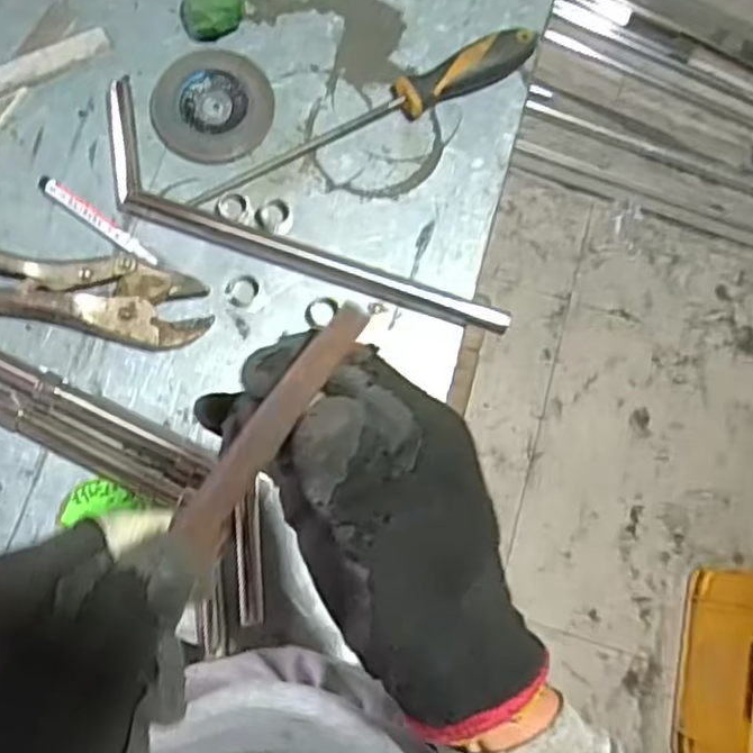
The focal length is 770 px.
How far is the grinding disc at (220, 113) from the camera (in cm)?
61.3
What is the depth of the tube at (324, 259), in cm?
58.7
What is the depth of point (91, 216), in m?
0.58
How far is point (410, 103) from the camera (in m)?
0.59
